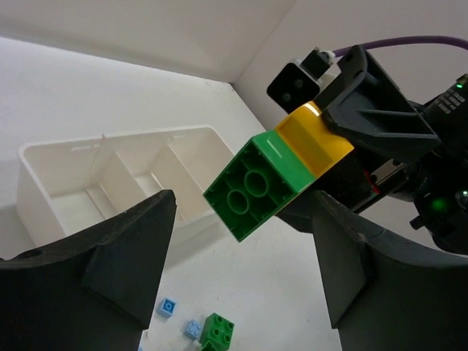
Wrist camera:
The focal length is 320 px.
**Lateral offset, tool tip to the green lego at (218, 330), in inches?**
left: 1.6in

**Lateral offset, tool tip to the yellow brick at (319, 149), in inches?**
right: 1.3in

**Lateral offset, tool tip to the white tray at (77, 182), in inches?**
left: 8.5in

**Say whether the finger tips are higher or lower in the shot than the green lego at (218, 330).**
higher

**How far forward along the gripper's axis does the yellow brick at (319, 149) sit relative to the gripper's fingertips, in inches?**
~0.5in

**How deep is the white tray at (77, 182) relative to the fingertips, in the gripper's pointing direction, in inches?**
~5.6in

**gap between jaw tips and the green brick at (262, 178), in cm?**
~1.2cm

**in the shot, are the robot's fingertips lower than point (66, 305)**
no

